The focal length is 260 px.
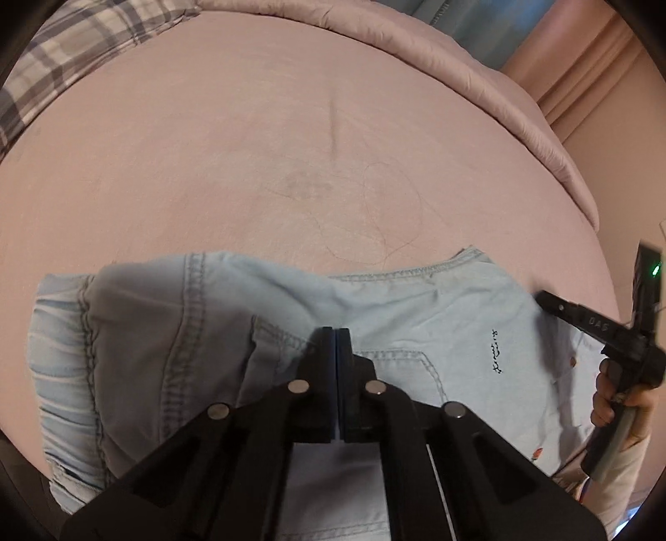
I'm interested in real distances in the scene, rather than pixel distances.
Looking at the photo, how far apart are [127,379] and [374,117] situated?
0.28m

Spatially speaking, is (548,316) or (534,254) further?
(534,254)

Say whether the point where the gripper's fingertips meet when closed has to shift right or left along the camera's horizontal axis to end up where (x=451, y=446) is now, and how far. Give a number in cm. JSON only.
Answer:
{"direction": "right", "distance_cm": 3.2}

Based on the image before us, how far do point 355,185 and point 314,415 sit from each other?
14.3 centimetres

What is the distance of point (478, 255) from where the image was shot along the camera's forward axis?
183mm

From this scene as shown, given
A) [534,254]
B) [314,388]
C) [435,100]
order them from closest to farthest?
[314,388] < [534,254] < [435,100]

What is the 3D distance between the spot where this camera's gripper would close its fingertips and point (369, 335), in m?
0.02

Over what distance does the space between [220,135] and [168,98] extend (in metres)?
0.08

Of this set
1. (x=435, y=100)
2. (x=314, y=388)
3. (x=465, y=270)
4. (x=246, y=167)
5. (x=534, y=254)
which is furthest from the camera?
(x=435, y=100)

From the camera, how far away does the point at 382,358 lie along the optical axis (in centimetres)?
12.3

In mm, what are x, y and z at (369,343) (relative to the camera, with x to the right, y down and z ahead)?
(18, 35, 124)

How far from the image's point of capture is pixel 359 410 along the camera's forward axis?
0.232ft

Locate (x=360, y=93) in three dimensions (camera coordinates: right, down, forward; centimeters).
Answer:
(3.1, -20.6, 24.0)

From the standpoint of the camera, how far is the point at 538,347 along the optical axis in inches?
6.84

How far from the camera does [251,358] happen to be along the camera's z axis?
0.330 ft

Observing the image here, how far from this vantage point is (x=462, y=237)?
0.19 meters

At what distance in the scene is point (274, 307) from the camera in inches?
4.41

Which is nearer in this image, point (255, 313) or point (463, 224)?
point (255, 313)

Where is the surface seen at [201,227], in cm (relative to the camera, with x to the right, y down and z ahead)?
(-6.7, -2.4, 11.6)

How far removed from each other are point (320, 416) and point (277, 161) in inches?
5.73

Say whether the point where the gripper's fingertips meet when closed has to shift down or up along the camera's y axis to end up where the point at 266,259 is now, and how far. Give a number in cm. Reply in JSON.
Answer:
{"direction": "up", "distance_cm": 4.1}

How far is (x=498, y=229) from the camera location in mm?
224

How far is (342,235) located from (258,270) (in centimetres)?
5.4

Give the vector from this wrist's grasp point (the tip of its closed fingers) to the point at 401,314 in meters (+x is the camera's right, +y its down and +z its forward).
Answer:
(0.038, -0.012, 0.007)

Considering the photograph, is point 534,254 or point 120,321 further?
point 534,254

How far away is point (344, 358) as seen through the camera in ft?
0.31

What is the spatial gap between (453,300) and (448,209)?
0.280ft
